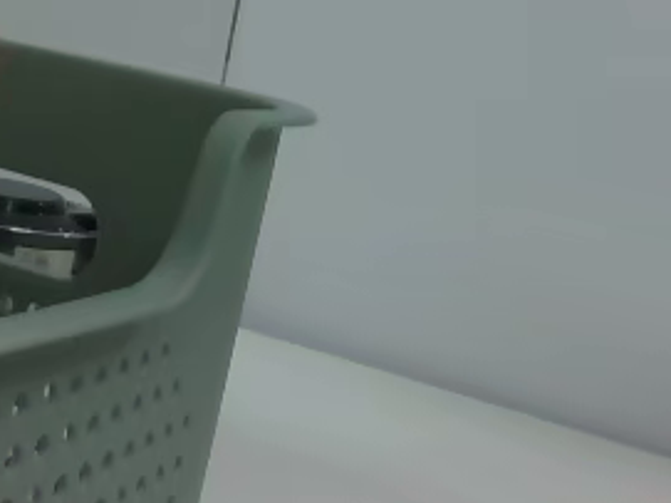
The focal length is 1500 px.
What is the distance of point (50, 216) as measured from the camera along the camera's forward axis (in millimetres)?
601

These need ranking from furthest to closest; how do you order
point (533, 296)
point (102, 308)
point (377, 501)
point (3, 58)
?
point (533, 296), point (377, 501), point (3, 58), point (102, 308)

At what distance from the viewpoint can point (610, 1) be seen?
919 mm

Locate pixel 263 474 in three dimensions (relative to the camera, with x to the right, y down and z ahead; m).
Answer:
(-0.034, 0.104, 0.716)

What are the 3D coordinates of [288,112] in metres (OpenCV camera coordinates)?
(-0.011, -0.033, 0.356)

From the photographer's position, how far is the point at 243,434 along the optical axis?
765 mm

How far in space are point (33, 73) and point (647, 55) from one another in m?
0.563

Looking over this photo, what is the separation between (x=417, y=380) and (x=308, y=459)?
23.1 centimetres

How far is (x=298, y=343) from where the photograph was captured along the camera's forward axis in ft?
3.269

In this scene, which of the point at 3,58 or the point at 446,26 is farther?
the point at 446,26

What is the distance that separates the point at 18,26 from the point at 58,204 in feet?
0.546

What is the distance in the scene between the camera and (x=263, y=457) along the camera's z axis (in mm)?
741

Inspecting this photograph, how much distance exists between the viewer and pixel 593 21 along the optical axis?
923 mm

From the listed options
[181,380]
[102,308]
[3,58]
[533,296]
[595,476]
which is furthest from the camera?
[533,296]

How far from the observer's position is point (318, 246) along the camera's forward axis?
98.7cm

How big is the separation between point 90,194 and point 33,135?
0.085 ft

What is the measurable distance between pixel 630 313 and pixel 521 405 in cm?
8.8

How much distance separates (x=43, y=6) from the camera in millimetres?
757

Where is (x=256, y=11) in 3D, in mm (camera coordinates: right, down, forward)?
(-52, -159, 992)

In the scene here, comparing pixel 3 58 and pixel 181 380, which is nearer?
pixel 181 380

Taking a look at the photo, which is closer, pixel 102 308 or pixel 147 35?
pixel 102 308

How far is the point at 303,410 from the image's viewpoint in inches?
32.78

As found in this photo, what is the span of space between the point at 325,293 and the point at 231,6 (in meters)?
0.198
